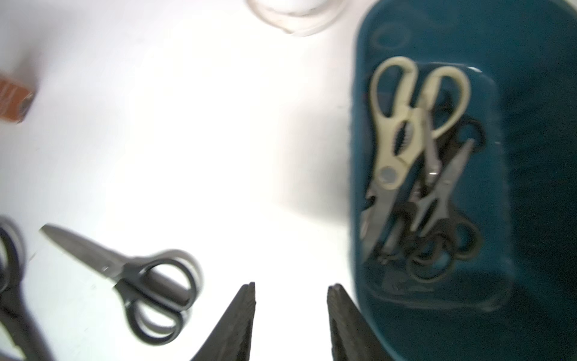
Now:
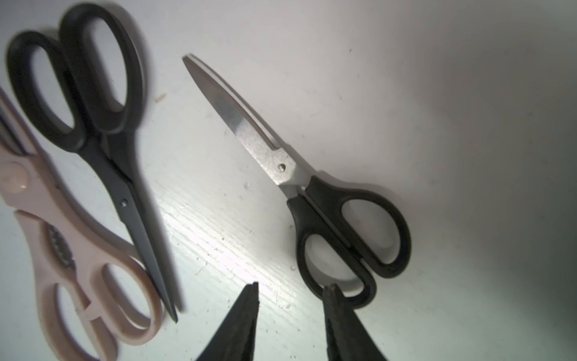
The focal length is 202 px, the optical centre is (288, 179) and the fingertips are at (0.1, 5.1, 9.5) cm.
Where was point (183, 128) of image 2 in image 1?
[49, 268]
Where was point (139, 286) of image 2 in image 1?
out of view
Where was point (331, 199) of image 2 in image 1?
[138, 274]
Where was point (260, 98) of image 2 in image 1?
[89, 231]
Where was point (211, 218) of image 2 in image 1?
[76, 319]
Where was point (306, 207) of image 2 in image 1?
[126, 286]
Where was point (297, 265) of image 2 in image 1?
[131, 329]
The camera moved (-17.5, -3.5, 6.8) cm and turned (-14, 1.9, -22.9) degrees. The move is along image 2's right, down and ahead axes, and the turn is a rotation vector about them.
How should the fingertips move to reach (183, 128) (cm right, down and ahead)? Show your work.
Match in image 1: (49, 268)
Lens distortion: small
With the camera's turn undone = (49, 268) rotated by (14, -1.9, 22.9) degrees = (30, 117)
Disparity in x = 30 − 183 = -153 px
Pixels from centre = 30 − 288 = -258 px
Depth = (focal length × move right − pixels from centre × move ahead) / disparity = (202 × (-17.5) − (-258) × 6.8) / (-153) = (-3535 − (-1754.4)) / (-153) = -1780.6 / (-153) = 11.6 cm
Right of the camera ≈ -6.0 cm
Down from the camera ≈ -2.8 cm
From the fingertips = (right, down, depth) − fingertips = (-6.0, -2.8, 11.6) − (0.1, 5.1, 9.5) = (-6.1, -7.9, 2.1) cm
Would closing now pinch that exact spot? no
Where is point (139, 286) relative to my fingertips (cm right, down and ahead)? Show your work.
Match in image 1: out of view, so can't triangulate
Depth by eye ≈ 11.9 cm
Right of the camera ≈ -8.8 cm
Down from the camera ≈ 5.9 cm
From the fingertips = (right, down, depth) − fingertips = (-8.8, 5.9, 11.9) − (0.1, 5.1, 9.5) = (-8.9, 0.8, 2.4) cm
Would closing now pinch that exact spot? no
